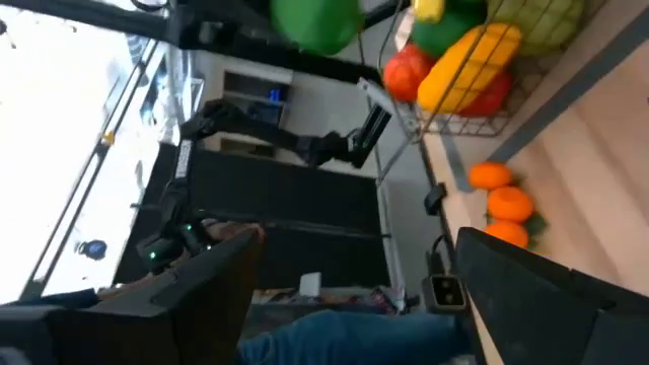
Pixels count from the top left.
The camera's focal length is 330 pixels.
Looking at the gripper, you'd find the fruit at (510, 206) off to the right in this shot.
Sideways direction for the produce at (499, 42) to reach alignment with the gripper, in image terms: left.
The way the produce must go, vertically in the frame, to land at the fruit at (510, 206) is down.
